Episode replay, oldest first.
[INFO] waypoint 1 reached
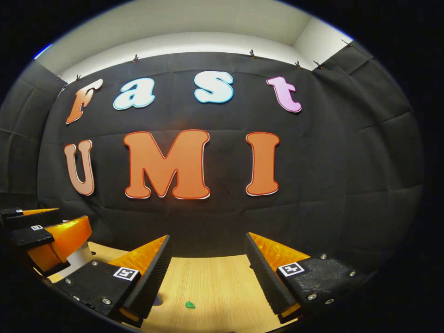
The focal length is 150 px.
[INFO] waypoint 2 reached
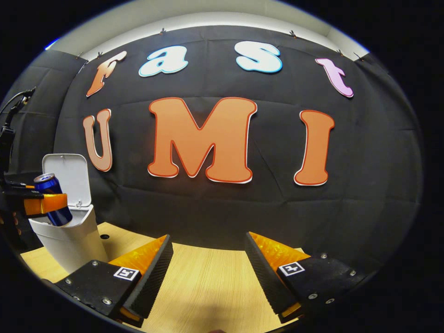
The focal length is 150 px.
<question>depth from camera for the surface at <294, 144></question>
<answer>Roughly 439 mm</answer>
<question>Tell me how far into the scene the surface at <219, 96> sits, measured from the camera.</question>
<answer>Roughly 440 mm</answer>
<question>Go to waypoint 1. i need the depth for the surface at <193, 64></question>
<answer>Roughly 605 mm</answer>
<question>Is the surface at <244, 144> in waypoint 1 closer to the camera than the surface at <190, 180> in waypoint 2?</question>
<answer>Nope</answer>
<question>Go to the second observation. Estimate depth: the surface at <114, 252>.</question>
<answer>Roughly 391 mm</answer>
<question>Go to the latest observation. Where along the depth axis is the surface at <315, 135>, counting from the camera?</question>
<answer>Roughly 424 mm</answer>
